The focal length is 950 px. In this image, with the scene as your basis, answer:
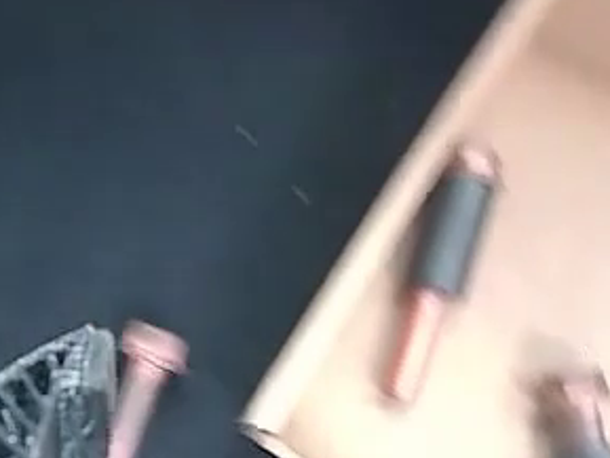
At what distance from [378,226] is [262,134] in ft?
0.205

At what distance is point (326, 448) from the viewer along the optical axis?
0.271 meters

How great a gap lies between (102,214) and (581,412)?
14.6 cm

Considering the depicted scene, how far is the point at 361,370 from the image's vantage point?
0.909ft

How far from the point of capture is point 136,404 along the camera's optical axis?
0.861 feet

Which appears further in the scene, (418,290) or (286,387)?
(418,290)

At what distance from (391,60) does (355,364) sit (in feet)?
0.312

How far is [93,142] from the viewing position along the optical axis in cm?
28.4

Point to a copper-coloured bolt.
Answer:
[117,448]

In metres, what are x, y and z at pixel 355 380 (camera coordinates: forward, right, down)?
(0.276, 0.014, 0.043)

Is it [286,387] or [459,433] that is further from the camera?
[459,433]

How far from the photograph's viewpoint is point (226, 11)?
298mm

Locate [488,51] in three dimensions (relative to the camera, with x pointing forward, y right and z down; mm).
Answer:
(257, 47, -46)

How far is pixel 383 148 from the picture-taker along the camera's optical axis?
295mm

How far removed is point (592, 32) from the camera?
0.290 meters

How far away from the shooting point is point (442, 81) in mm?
302

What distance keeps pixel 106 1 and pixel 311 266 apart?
105mm
